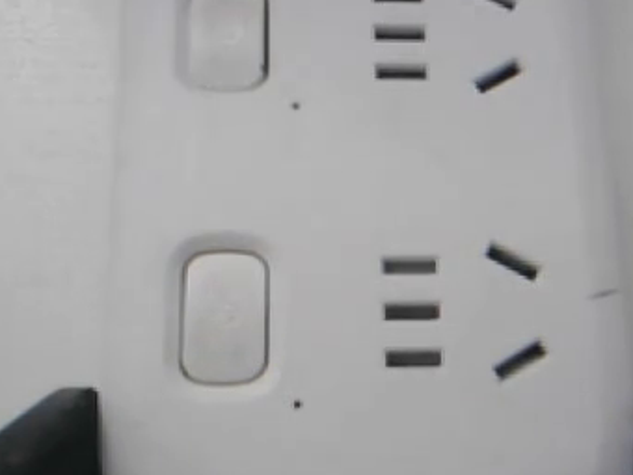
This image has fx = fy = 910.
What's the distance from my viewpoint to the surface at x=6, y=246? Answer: About 0.156 m from the camera.
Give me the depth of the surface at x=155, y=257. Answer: It's 0.127 m away.
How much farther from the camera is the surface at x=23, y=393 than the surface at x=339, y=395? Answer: The surface at x=23, y=393 is 0.029 m farther back.
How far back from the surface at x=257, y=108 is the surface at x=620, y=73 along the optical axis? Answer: About 0.037 m further away.
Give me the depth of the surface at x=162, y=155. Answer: The surface at x=162, y=155 sits about 0.132 m away.
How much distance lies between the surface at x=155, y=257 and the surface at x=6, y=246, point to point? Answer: Straight line: 0.042 m.
